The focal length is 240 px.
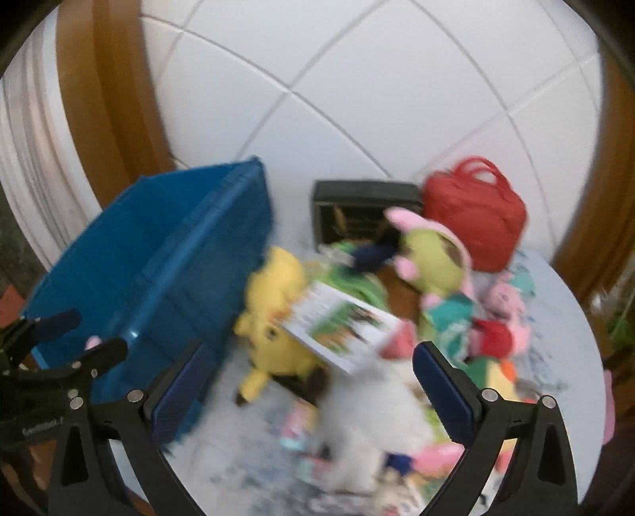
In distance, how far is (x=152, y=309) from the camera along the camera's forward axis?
0.24 metres

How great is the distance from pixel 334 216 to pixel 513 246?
1.613ft

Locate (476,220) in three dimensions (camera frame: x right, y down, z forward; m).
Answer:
(0.384, -0.116, 0.475)

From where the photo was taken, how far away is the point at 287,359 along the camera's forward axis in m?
0.37

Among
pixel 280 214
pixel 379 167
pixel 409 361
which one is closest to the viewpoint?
pixel 409 361

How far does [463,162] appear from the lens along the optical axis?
0.48 metres

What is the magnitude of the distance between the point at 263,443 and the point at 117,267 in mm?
558

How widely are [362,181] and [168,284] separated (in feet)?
1.78

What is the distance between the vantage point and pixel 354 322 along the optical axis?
32.1 centimetres

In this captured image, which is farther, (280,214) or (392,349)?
(280,214)

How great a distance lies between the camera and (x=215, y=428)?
375 millimetres

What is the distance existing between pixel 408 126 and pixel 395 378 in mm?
591

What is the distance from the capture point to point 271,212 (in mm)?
578

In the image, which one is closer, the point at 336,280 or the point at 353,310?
the point at 353,310

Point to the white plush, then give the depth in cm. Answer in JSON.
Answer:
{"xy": [373, 409], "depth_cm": 24.5}

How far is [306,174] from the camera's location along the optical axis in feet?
2.25

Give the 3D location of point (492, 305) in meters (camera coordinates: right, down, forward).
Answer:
(0.422, 0.082, 0.459)

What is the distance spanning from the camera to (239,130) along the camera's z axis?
0.61 metres
